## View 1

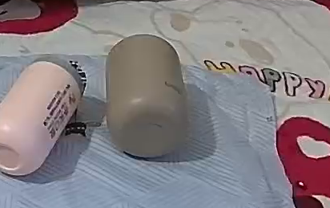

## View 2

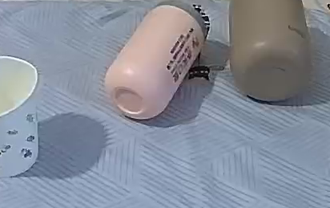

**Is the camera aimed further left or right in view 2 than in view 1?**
left

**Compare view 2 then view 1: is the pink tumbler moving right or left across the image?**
left

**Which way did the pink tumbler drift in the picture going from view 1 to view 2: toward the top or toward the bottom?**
toward the top

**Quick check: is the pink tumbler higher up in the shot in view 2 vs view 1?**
yes

